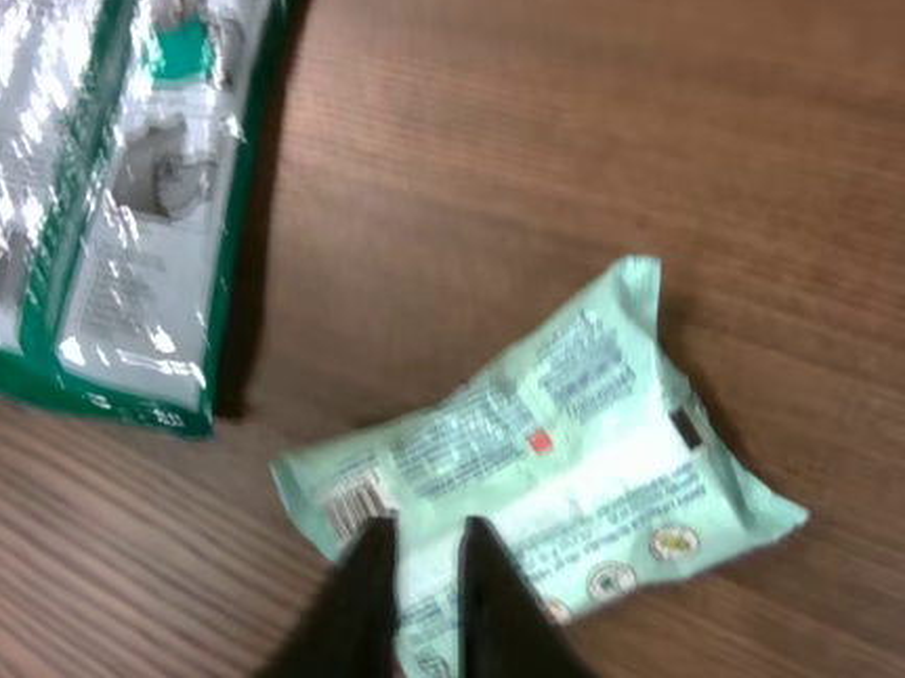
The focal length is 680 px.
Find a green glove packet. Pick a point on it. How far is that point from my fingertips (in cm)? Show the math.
Where the fingertips would meet: at (426, 549), depth ≈ 9.5 cm
Green glove packet: at (572, 450), depth ≈ 17.5 cm
Forward = object depth − fingertip depth = 17.5 − 9.5 = 8.0 cm
Right of the fingertips ≈ 3.7 cm
Down from the fingertips ≈ 0.4 cm
Distance = √(forward² + right² + down²) = √(8.0² + 3.7² + 0.4²) = 8.8 cm
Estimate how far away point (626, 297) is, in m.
0.176
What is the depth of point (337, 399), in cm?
22.6
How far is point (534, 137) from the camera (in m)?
0.210
